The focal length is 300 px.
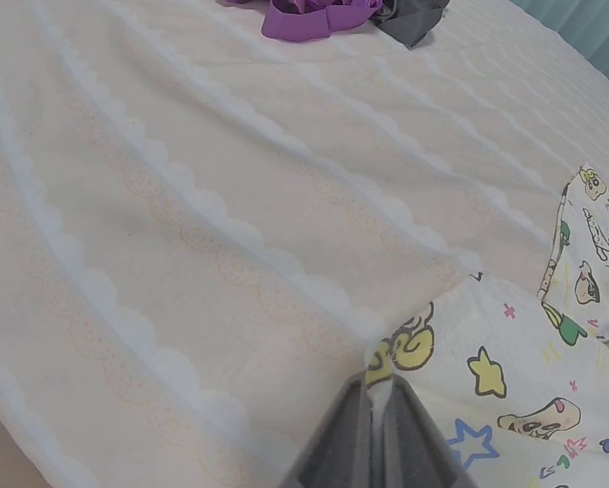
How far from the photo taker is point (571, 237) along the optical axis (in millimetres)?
197

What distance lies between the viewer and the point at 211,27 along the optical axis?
0.863 feet

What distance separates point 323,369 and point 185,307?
7.4 centimetres

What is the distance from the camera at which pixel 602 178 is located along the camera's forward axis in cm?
26.8

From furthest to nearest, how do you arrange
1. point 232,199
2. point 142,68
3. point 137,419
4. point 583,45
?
point 583,45 → point 142,68 → point 232,199 → point 137,419

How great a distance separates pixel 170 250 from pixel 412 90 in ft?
0.852

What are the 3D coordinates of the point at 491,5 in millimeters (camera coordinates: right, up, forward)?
(486, 673, 563)

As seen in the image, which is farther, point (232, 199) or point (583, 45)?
point (583, 45)

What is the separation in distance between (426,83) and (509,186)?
14.5 cm

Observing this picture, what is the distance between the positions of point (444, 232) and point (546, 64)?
0.615m

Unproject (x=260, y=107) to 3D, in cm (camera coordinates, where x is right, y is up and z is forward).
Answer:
(-3.7, 10.3, 21.8)

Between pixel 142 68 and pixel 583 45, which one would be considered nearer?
pixel 142 68

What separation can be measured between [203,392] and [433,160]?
222 mm

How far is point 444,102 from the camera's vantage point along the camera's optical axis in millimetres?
264

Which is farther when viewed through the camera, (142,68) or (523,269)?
(142,68)

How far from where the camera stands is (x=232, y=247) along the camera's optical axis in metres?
0.164

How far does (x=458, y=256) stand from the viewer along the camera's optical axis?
0.594ft

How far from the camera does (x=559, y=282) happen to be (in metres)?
0.176

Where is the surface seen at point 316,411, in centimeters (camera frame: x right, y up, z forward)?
(0.3, -7.9, 13.3)

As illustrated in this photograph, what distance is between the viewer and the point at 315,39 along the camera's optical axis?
0.279 meters

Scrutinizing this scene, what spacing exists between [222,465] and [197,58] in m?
0.290

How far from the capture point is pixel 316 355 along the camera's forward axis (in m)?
0.145

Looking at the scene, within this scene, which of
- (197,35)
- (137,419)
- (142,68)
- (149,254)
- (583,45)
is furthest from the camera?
(583,45)
